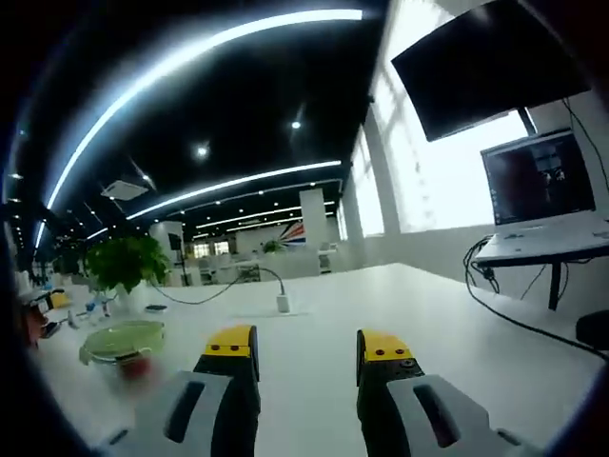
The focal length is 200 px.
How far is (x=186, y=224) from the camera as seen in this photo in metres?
5.032

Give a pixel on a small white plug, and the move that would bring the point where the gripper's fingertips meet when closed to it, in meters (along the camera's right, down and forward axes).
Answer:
[283, 304], offset (-0.105, 0.137, 0.408)

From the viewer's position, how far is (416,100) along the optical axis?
1.514 ft

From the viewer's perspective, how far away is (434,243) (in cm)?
136.5

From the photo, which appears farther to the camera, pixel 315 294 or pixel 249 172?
pixel 249 172

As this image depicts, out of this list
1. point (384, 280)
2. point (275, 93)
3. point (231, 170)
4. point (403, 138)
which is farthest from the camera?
point (231, 170)

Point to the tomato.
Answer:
(139, 363)

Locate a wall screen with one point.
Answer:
(481,67)

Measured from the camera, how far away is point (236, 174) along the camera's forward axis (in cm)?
400.6

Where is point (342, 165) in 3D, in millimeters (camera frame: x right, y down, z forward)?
(604, -1670, 4554)

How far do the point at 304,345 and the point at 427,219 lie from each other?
1.483 m

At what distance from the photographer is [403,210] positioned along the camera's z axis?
6.282 ft

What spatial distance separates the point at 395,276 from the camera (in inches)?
30.20

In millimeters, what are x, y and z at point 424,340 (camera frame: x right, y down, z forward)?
(174, 169, 259)

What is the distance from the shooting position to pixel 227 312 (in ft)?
1.887

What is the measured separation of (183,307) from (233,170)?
377.8 centimetres

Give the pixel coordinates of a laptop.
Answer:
(540,195)

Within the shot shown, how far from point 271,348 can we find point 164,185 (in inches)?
186.36

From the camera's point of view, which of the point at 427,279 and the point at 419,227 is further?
the point at 419,227

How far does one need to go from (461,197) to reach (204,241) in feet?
18.949

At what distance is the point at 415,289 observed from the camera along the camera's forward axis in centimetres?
53.5
